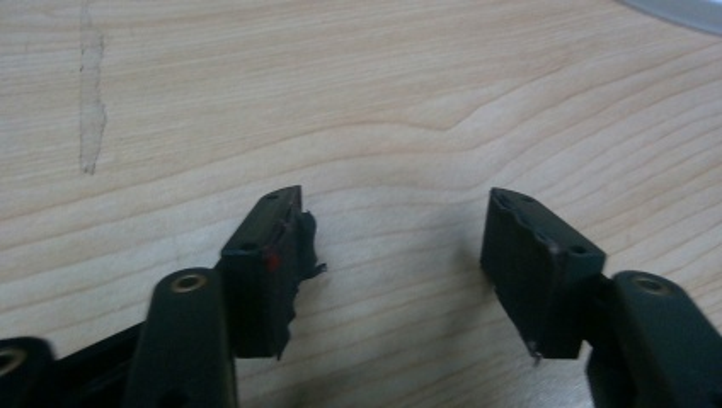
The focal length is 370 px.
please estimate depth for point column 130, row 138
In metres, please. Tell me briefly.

Point column 130, row 138 lies at roughly 0.132 m from the camera.

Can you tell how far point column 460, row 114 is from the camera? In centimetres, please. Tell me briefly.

The camera is separated from point column 460, row 114 by 13.8 cm.

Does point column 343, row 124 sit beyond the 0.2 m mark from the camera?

no

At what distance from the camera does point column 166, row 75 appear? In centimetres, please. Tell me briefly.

The distance from the camera to point column 166, row 75 is 14.6 cm.

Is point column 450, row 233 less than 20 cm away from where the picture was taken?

yes

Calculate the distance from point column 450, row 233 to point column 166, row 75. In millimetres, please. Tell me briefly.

Measured in 3D, the distance from point column 450, row 233 to point column 166, row 75 is 125 mm.

